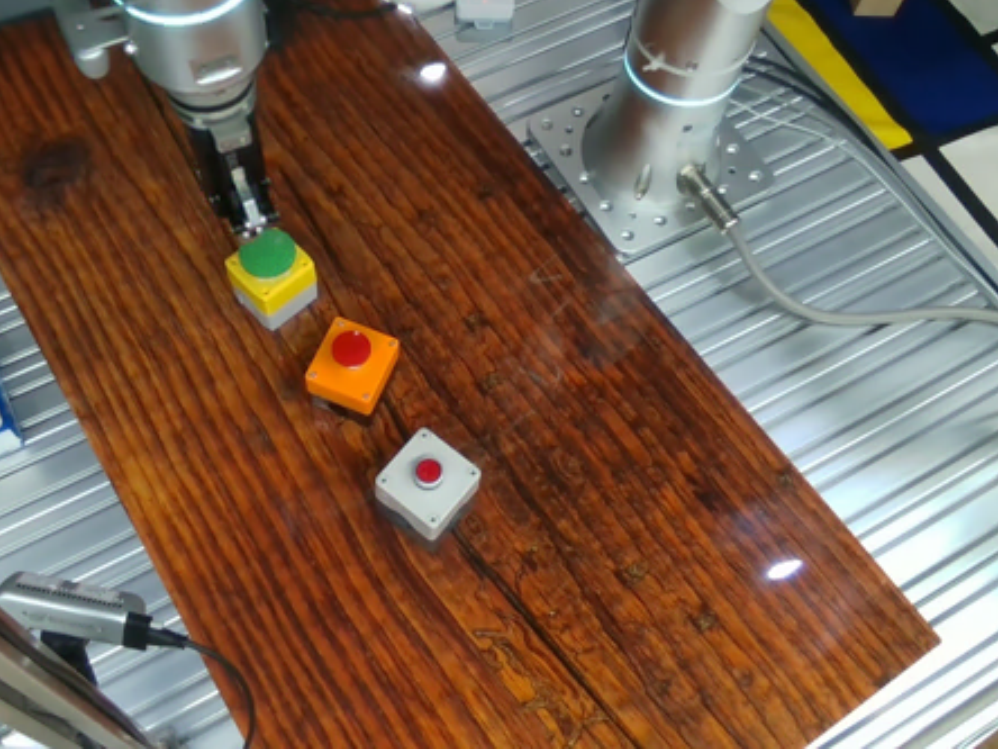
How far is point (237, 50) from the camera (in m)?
0.718
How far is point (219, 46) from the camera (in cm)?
70.4
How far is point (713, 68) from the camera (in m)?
1.033
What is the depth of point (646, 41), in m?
1.046
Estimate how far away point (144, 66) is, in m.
0.730
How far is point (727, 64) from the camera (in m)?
1.033
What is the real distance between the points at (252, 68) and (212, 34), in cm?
5.4
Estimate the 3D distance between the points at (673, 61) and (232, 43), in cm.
50.8
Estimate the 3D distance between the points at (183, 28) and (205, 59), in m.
0.032
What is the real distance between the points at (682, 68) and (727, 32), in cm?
6.0
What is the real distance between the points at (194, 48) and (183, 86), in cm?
4.1
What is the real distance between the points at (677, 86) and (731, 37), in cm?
7.9
